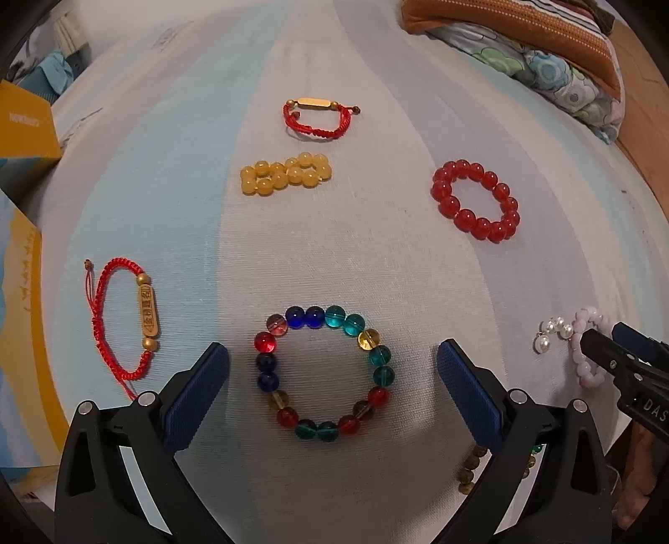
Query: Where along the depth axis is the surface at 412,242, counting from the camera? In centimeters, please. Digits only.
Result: 14.0
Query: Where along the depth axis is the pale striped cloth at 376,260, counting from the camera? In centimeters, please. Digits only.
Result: 13.4
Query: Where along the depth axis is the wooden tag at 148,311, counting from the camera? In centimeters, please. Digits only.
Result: 10.8
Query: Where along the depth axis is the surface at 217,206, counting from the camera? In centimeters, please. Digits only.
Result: 14.0
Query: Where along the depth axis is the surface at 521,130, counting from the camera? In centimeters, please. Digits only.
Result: 23.3
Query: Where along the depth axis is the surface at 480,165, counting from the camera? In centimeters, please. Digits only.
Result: 16.6
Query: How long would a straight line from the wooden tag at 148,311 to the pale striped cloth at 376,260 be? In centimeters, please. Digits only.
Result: 12.5
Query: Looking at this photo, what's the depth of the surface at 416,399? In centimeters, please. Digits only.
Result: 10.8
